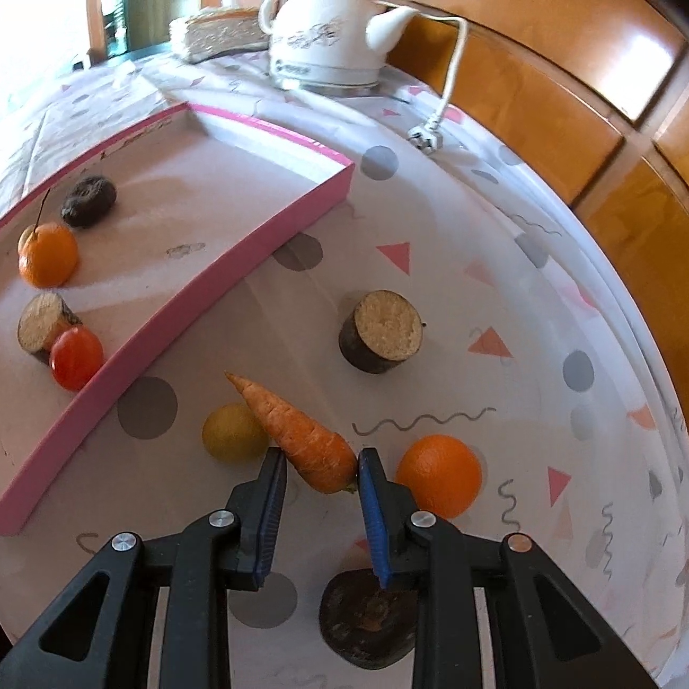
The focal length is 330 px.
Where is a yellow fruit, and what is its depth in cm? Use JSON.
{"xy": [230, 432], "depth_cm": 12.5}
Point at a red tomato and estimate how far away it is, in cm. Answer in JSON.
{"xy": [77, 358], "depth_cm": 11.6}
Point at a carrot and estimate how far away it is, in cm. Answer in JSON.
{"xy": [297, 432], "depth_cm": 11.4}
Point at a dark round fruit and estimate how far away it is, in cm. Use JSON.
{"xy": [365, 620], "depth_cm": 10.3}
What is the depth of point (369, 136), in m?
0.214
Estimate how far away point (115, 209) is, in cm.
17.8
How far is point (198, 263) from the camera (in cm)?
16.8
